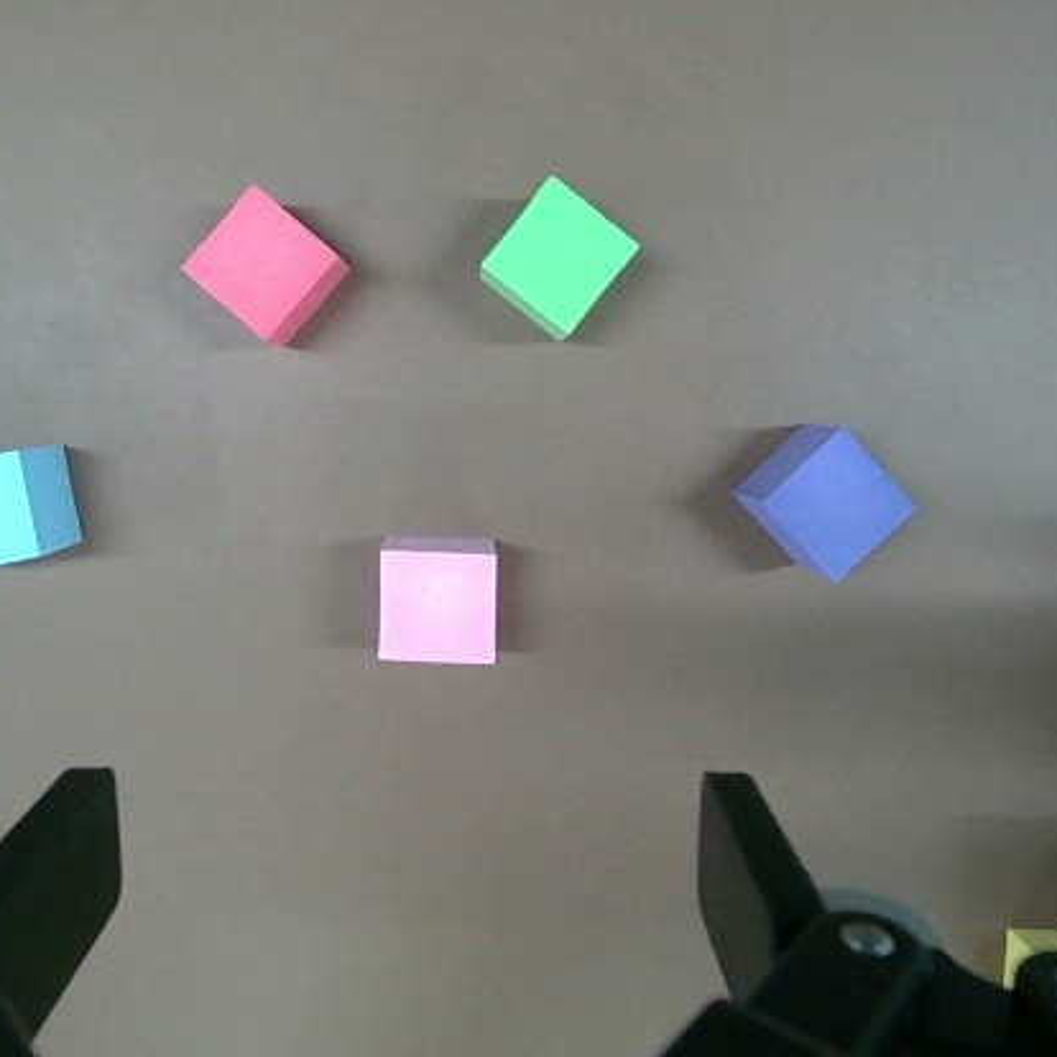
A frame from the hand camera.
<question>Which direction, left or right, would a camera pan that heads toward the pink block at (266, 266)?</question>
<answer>left</answer>
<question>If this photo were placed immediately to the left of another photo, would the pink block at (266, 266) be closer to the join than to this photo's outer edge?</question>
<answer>no</answer>
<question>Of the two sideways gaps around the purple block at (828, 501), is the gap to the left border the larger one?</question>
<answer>yes</answer>
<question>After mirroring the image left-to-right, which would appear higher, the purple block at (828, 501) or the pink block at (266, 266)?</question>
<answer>the pink block</answer>
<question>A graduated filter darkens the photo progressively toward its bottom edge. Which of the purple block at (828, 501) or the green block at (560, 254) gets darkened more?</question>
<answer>the purple block</answer>
